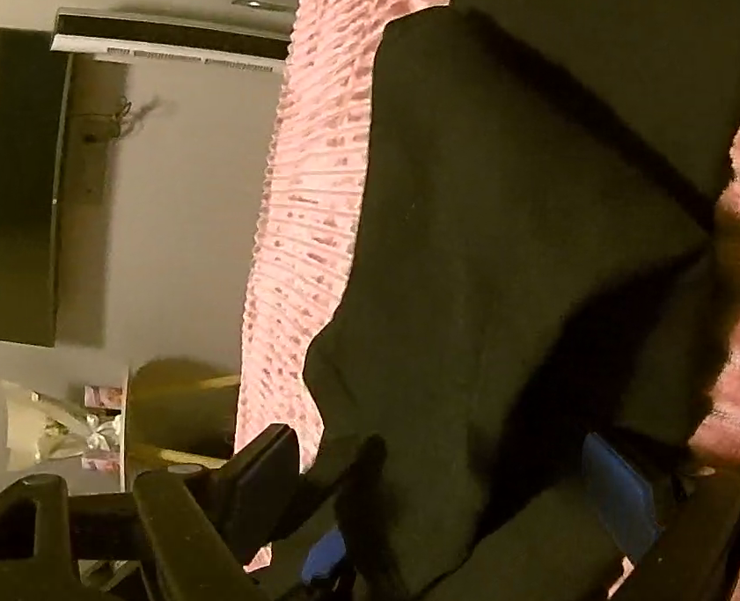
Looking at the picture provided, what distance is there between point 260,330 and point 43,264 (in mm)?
1786

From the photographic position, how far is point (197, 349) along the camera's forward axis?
2493 millimetres

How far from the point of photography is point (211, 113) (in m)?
2.179

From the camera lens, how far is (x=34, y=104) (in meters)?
1.905

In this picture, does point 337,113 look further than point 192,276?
No

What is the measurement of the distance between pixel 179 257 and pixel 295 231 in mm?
1903

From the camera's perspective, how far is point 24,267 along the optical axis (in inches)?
82.26

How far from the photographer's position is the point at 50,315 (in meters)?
2.174

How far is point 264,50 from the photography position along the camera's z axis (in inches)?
72.36

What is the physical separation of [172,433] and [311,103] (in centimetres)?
217.7

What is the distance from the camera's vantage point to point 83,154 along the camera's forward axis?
2123mm

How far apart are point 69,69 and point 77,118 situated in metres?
0.208

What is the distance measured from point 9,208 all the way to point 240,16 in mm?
1023

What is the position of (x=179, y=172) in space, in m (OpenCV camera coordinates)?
(-0.689, -0.454, 2.236)

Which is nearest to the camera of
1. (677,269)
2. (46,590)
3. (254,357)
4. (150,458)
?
(46,590)

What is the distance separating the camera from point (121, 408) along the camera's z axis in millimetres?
2133

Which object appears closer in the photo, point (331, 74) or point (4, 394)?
point (331, 74)

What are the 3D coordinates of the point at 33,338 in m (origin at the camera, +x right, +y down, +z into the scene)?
(-1.249, 0.140, 2.184)

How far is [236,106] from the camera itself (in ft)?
7.182

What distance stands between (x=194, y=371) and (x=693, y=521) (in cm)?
256.8

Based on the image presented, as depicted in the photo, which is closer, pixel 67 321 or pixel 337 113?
pixel 337 113

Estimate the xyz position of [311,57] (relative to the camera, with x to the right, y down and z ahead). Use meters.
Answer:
(-0.059, -0.231, 0.590)

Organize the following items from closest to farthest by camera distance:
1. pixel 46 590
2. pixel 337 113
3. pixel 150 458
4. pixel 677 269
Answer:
1. pixel 46 590
2. pixel 677 269
3. pixel 337 113
4. pixel 150 458
